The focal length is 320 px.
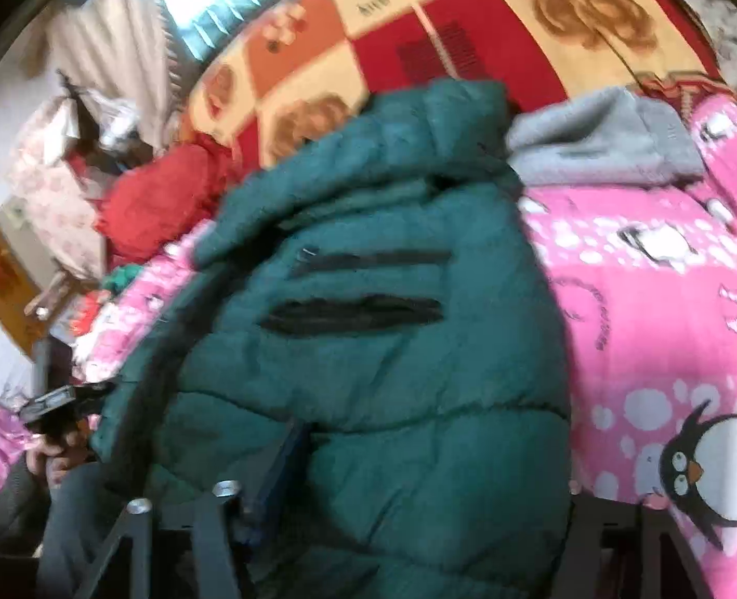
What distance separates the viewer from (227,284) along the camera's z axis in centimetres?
26.8

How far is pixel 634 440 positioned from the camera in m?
0.071

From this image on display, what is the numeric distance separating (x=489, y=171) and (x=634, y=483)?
10.00 inches

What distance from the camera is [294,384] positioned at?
0.433 feet

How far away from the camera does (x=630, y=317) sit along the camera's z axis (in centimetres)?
10.6

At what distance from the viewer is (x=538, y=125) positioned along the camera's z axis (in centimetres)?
27.4

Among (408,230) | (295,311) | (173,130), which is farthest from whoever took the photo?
(173,130)

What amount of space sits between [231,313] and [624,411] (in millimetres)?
231

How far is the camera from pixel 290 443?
3.80 inches

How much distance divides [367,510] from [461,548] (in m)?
0.031

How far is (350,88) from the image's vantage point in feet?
1.465

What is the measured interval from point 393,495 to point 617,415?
0.082 meters

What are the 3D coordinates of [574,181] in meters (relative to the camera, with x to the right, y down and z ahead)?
(0.184, -0.115, 0.235)

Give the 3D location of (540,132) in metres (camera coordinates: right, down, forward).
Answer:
(0.176, -0.184, 0.272)

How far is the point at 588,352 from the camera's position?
10.5 cm

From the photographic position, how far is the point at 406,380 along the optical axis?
0.108 m

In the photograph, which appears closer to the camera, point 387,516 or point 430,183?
point 387,516

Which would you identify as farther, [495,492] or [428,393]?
[428,393]

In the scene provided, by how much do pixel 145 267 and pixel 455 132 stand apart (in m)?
0.738

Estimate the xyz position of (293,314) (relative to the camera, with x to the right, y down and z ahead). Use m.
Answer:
(-0.041, 0.008, 0.173)

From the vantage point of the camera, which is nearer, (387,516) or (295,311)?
(387,516)

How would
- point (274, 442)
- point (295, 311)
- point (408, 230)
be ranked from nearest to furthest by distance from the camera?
point (274, 442) < point (295, 311) < point (408, 230)

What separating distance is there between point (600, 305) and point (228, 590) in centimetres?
16.5
